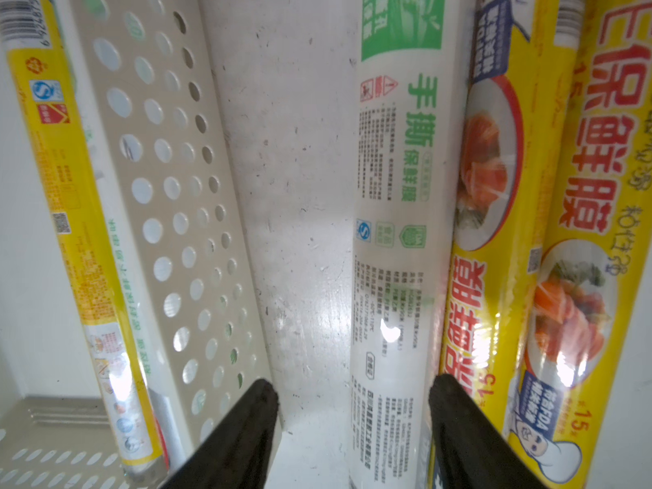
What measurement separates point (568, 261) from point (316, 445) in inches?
7.87

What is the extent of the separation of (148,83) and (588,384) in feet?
0.773

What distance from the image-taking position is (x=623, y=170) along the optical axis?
99 mm

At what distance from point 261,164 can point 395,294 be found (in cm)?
10.6

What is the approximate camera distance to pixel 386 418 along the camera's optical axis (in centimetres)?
13.8

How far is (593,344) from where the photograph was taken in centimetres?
11.6

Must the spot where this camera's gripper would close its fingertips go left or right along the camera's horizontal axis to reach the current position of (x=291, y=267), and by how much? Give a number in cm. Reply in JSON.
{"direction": "left", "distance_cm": 3.3}

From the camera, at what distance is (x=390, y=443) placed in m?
0.142

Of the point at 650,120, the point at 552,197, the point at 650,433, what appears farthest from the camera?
the point at 650,433

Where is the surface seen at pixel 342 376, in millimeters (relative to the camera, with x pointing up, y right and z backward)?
(-86, 12, -192)

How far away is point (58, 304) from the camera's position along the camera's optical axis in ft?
0.717

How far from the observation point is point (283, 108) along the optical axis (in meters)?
0.157

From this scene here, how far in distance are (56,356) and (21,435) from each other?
7.4 centimetres

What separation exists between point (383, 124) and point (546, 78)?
63 mm

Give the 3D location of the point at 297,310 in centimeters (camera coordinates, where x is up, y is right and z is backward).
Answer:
(-4.1, -1.8, -18.5)

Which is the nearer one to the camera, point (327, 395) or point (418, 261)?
point (418, 261)

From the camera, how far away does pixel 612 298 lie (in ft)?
0.361

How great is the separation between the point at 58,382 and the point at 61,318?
0.056m

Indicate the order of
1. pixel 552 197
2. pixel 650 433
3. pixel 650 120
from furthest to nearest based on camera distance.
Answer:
pixel 650 433 > pixel 552 197 > pixel 650 120

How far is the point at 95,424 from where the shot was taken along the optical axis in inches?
9.46

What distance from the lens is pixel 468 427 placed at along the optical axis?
69 millimetres

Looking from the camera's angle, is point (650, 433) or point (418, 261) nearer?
point (418, 261)

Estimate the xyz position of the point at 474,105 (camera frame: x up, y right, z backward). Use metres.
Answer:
(0.054, 0.063, -0.110)

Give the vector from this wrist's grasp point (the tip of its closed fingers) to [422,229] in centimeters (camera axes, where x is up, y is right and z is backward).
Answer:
(5.6, 2.9, -1.9)

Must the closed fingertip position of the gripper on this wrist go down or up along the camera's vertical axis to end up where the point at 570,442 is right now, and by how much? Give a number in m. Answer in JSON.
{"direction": "down", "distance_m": 0.042}

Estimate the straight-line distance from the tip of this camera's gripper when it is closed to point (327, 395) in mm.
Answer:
115

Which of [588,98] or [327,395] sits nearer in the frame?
[588,98]
